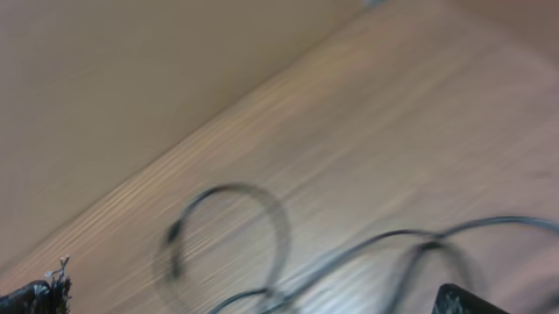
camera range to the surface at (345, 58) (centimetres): 53.2
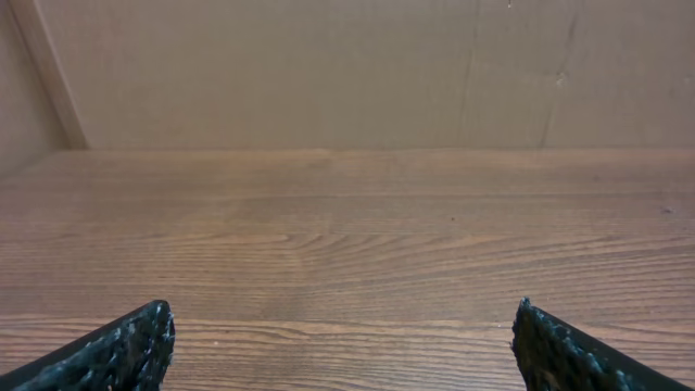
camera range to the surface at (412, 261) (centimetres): 36.0
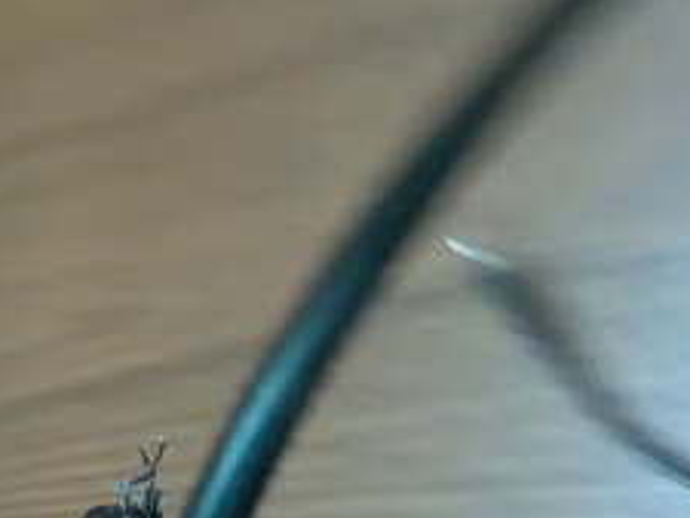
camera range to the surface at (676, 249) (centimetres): 31.4
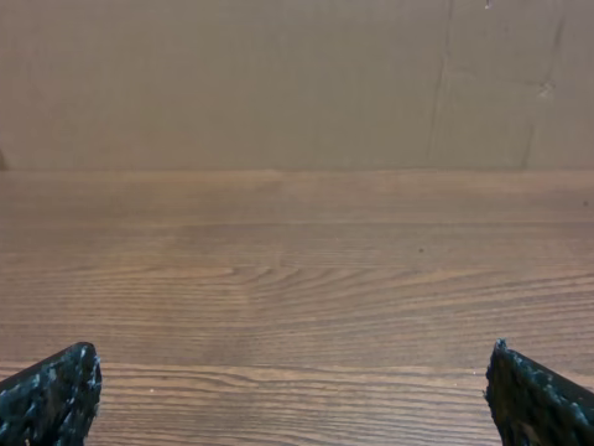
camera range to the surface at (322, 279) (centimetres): 38.5
